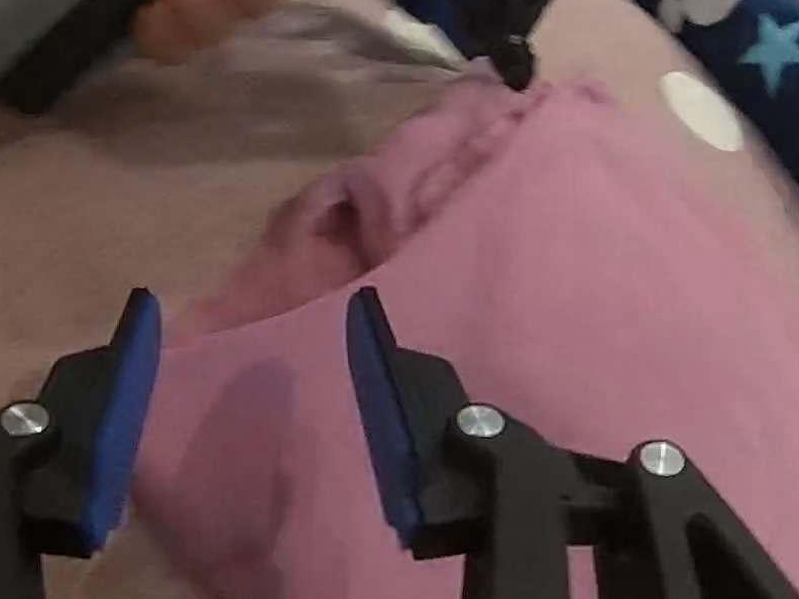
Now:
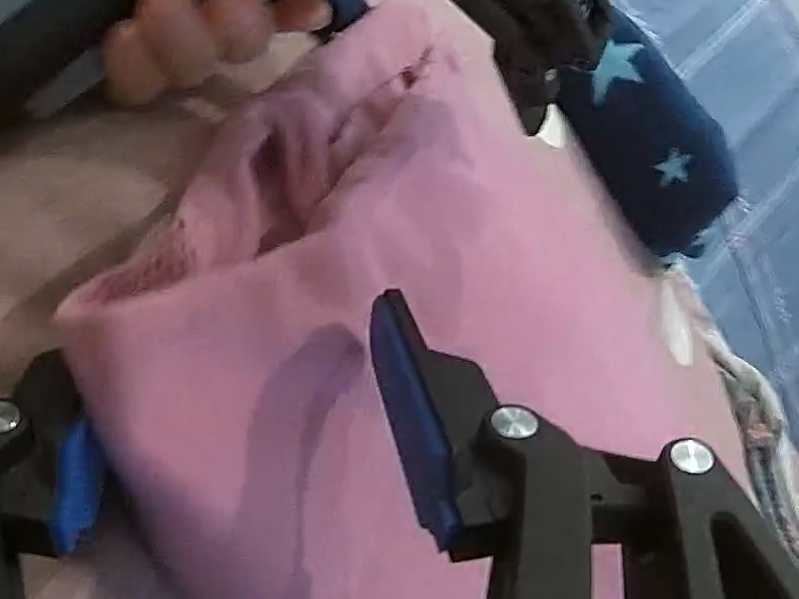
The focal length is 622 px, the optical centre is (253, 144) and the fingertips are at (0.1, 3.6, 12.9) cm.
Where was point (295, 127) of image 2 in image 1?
[371, 188]
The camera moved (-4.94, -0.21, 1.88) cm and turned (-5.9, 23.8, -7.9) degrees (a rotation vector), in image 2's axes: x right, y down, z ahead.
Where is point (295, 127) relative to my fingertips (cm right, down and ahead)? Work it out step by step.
In image 1: (371, 188)
Lens distortion: small
With the camera's turn undone = (371, 188) rotated by (5.9, -23.8, 7.9) degrees = (107, 121)
Disparity in x = 107 - 295 = -188 px
Pixels from centre = 107 - 253 = -146 px
Depth = (focal length * move right - pixels from centre * move ahead) / disparity = (622 * (-4.94) - (-146) * 1.88) / (-188) = (-3072.68 - (-274.48)) / (-188) = -2798.2 / (-188) = 14.9 cm
Right of the camera = (x - centre x) * depth / focal length = (295 - 253) * 14.9 / 622 = 1.0 cm
Down from the camera = (y - centre y) * depth / focal length = (127 - 144) * 14.9 / 622 = -0.4 cm
Offset = (right, down, depth) - fingertips = (1.0, -0.4, 14.9) - (0.1, 3.6, 12.9) = (0.9, -4.0, 2.0) cm
Between the fingers? no
